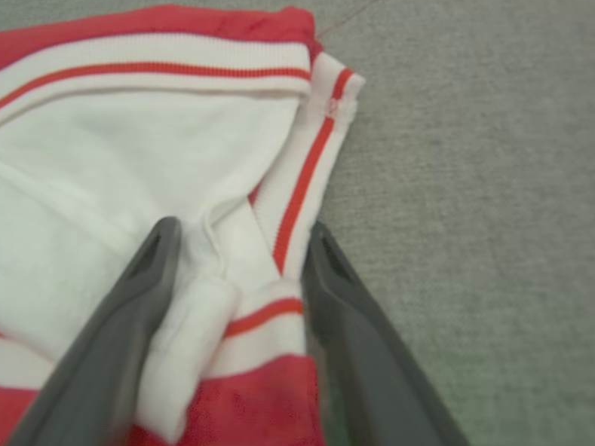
Please tell me the depth of the spot at pixel (559,360) as seen from the camera. Around 85mm.
Find the depth of the spot at pixel (372,407). Around 65mm.
In terms of distance to the camera, which is greater: the spot at pixel (551,22) or the spot at pixel (476,435)? The spot at pixel (551,22) is the more distant one.
Estimate how far from the lens the spot at pixel (581,29) is. 134mm or so.
What's the depth to the spot at pixel (230,92)? I'd estimate 104mm.
From this vantage point, how far off is the spot at pixel (406,138)? Depth: 112mm.
Estimate, in the real 3D scene, the distance from the spot at pixel (476,435) to the spot at pixel (230,92). approx 100mm
how far between the spot at pixel (406,138) and the spot at pixel (581,29) Around 81mm.
